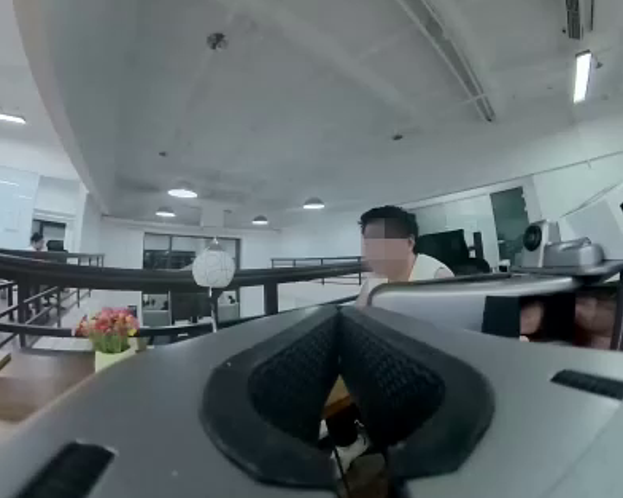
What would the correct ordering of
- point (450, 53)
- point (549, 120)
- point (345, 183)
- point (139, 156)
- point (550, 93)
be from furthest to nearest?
point (345, 183) > point (139, 156) > point (549, 120) > point (550, 93) > point (450, 53)

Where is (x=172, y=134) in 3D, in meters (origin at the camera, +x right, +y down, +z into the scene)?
(-2.526, -1.888, 3.667)

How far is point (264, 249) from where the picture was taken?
6.745 metres

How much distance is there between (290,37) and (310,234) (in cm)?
490.3

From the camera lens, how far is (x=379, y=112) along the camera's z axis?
339.6 centimetres

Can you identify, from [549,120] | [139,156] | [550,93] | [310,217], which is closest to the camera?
[550,93]

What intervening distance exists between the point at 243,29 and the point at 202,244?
5869 mm

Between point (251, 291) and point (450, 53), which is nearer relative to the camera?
point (450, 53)

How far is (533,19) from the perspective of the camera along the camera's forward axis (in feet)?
4.033

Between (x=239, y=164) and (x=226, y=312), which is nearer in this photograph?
(x=239, y=164)

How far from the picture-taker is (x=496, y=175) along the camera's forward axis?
3.607 metres

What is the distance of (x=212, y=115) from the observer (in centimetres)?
331.4

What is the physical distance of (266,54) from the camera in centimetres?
227.6

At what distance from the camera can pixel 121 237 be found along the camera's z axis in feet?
18.250

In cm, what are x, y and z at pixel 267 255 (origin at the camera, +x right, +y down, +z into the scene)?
(-120.0, 18.9, 671.8)

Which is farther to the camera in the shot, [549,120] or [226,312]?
[226,312]

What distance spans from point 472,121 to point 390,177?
210.1 centimetres

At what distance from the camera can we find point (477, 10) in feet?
4.451

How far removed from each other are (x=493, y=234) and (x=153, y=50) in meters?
7.146

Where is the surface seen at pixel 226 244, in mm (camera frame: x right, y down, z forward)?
(-2425, -85, 6849)

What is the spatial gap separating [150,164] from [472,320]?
592.4 centimetres

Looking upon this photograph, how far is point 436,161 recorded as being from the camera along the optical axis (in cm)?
422.3

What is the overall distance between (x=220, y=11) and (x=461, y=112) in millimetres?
4013
